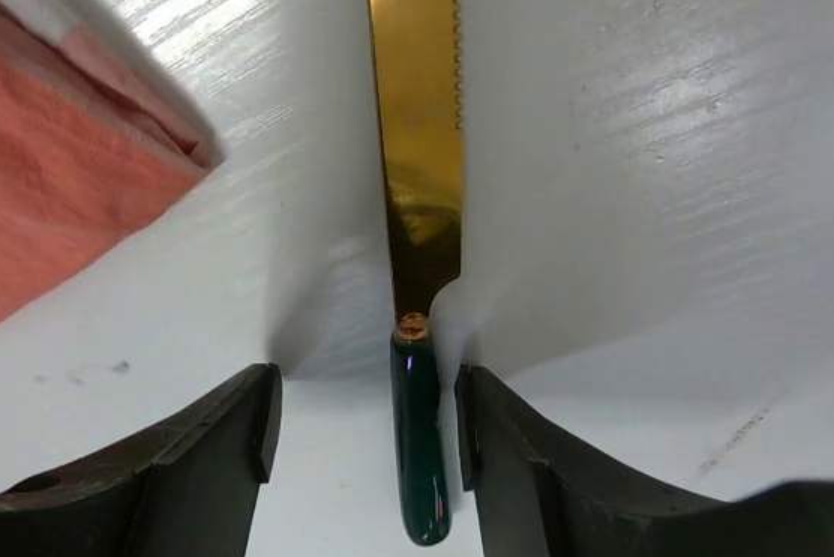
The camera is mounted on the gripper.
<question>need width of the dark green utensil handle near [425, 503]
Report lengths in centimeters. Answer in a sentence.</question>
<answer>The width of the dark green utensil handle near [425, 503] is 1.1 centimeters.</answer>
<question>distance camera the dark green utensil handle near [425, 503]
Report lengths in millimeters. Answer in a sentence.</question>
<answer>Looking through the camera, the dark green utensil handle near [425, 503] is about 163 millimeters away.</answer>
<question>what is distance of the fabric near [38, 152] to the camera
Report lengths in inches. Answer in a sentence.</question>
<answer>The fabric near [38, 152] sits 4.2 inches from the camera.</answer>
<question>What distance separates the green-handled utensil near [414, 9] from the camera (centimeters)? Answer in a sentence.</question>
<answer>In this image, the depth of the green-handled utensil near [414, 9] is roughly 9.5 centimeters.</answer>
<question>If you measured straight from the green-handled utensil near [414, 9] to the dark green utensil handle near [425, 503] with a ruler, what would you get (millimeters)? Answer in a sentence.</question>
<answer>The distance separating the green-handled utensil near [414, 9] and the dark green utensil handle near [425, 503] is roughly 124 millimeters.</answer>
